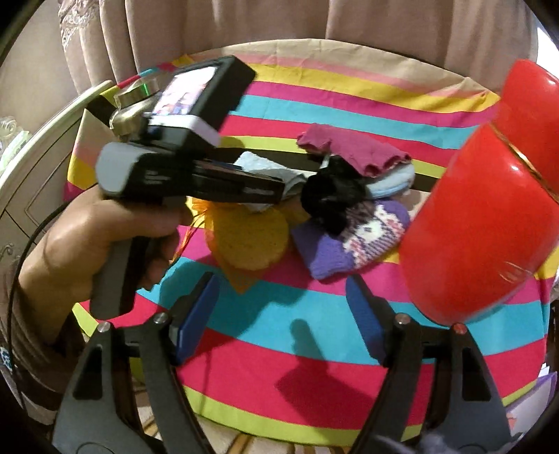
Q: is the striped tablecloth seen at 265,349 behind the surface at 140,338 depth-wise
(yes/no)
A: yes
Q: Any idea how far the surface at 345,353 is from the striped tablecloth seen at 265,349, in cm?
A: 7.2 cm
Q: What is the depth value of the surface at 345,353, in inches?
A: 6.2 in
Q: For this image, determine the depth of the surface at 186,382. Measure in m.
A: 0.145 m
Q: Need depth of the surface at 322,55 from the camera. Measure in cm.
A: 37.2 cm
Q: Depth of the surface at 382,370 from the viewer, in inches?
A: 5.6 in
